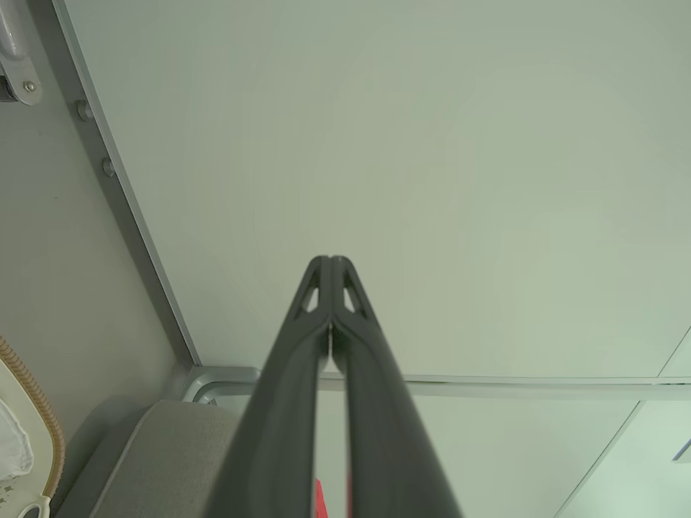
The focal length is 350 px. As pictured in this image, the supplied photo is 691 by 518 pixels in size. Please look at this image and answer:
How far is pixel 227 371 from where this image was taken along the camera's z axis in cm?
86.6

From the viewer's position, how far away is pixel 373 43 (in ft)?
1.476

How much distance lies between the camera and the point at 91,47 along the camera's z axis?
0.445m

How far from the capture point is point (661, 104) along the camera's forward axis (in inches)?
18.81

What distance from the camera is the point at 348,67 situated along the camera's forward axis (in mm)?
467

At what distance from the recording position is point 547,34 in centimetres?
43.7

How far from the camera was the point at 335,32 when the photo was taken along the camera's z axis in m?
0.443

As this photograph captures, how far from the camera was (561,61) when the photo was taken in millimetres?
455
